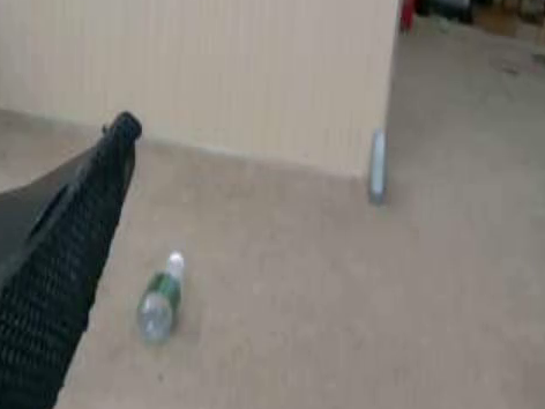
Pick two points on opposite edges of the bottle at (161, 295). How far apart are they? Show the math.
Actual size ≈ 15.0 cm
Endpoints: (151, 342), (172, 252)
Size in the image = √((172 − 151)² + (342 − 252)²) = 92 px
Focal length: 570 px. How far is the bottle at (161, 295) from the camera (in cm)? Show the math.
Depth = focal length × actual size / size in the image = 570 × 15.0 / 92 = 92.9 cm
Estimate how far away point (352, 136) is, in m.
1.53
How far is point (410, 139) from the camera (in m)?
1.91
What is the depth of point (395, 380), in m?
0.92
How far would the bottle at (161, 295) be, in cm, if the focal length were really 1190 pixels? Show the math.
Depth = focal length × actual size / size in the image = 1190 × 15.0 / 92 = 194.0 cm
